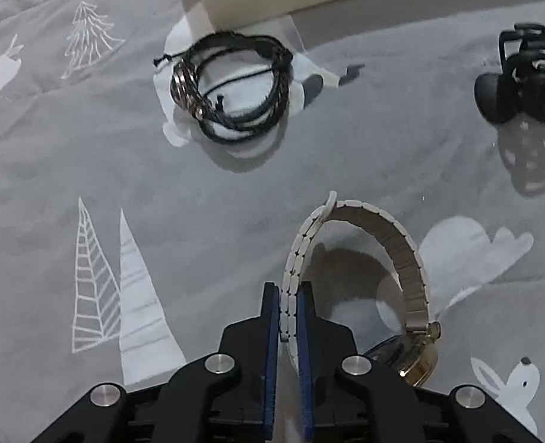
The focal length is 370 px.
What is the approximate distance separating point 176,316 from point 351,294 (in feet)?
0.256

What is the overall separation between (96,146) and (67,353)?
0.115 metres

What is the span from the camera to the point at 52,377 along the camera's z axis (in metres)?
0.159

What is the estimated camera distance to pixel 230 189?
0.561 feet

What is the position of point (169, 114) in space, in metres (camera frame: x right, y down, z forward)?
(-0.056, -0.057, 0.187)

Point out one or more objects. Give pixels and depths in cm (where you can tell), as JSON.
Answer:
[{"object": "grey printed bedspread", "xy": [48, 180], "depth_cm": 19.0}, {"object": "wristwatch", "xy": [403, 265], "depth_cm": 14.1}, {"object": "coiled black leather bracelet", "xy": [233, 95]}]

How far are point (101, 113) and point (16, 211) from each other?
0.272 feet

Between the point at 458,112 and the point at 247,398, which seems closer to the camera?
the point at 247,398

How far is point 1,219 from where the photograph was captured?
0.189 m

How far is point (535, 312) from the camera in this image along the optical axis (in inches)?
5.29

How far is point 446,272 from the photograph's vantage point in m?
0.147

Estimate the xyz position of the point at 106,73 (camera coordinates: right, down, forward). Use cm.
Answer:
(-10.7, -9.3, 20.4)

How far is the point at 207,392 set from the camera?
0.222ft

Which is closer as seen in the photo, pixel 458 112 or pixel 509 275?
pixel 509 275

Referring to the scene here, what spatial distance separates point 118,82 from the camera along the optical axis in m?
0.200

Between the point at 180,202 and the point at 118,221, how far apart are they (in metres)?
0.036

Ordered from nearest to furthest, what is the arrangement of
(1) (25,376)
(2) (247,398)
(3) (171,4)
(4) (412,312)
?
(2) (247,398) → (4) (412,312) → (1) (25,376) → (3) (171,4)

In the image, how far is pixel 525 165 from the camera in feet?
0.496
